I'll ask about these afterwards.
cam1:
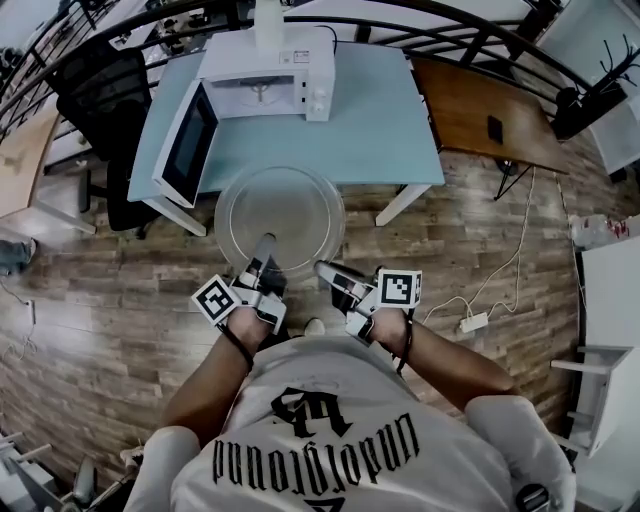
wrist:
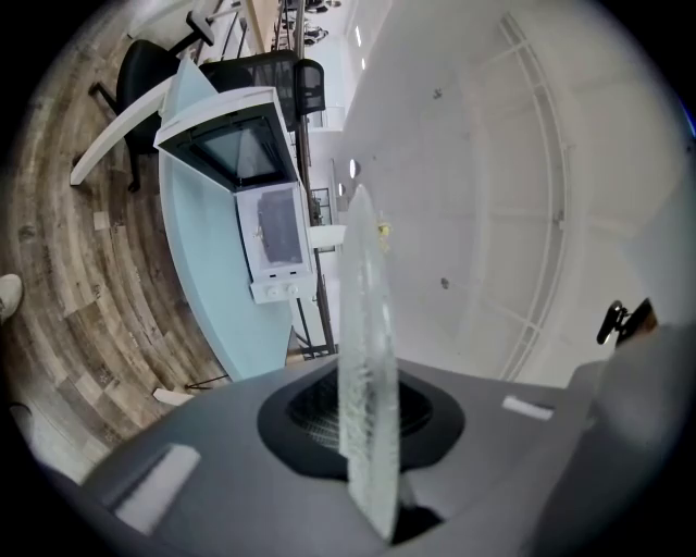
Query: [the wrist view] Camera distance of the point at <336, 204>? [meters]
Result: 6.98
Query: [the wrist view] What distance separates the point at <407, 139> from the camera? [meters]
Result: 3.15
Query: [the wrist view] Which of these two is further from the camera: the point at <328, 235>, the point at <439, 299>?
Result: point at <439, 299>
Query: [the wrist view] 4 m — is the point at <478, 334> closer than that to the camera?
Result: Yes.
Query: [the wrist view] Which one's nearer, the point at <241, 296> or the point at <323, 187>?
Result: point at <241, 296>
